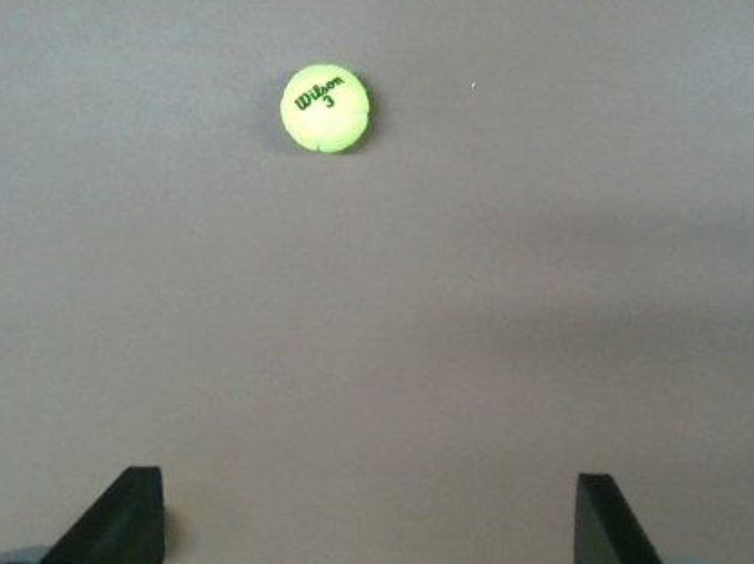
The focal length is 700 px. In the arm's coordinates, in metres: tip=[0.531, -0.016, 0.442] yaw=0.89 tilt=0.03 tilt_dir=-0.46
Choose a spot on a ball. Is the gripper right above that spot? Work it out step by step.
Ball: at (326, 100)
Where the gripper would land: (399, 259)
Offset right in the image: about -0.051 m
Offset up in the image: about 0.131 m
Image right, in the arm's axes = (cos(yaw), sin(yaw)) = (cos(0.89), sin(0.89)) = (0.629, 0.777)
Image up, in the arm's axes = (-sin(yaw), cos(yaw)) = (-0.777, 0.629)
Move = offset right * image right + offset up * image up = -0.051 * (0.629, 0.777) + 0.131 * (-0.777, 0.629) = (-0.134, 0.043) m
New position = tip + move = (0.531, -0.016) + (-0.134, 0.043) = (0.397, 0.027) m
Distance to move = sqrt((-0.134)^2 + 0.043^2) = 0.141 m
Lined up (within 0.02 m)? 0.141 >= 0.02, so no
